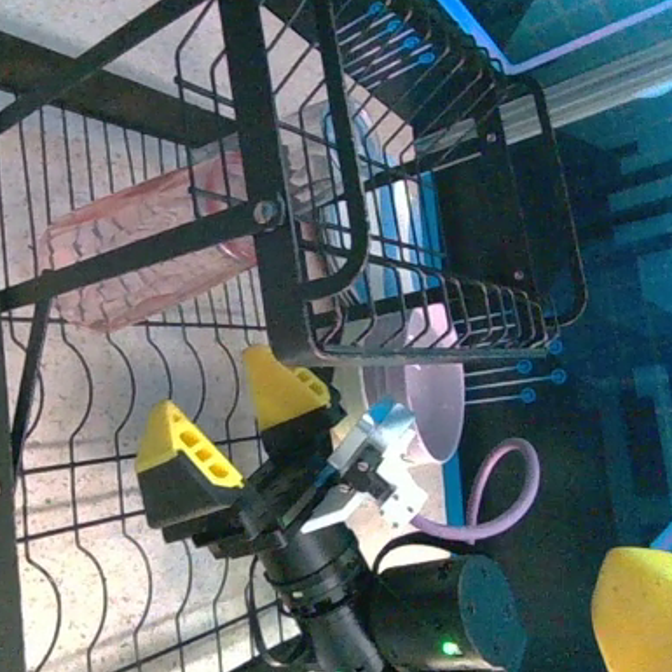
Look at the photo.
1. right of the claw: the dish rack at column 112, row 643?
no
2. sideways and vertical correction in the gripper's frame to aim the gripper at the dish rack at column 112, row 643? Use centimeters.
left: 9.0, down: 30.5
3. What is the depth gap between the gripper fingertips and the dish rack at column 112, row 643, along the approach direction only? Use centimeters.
22.9
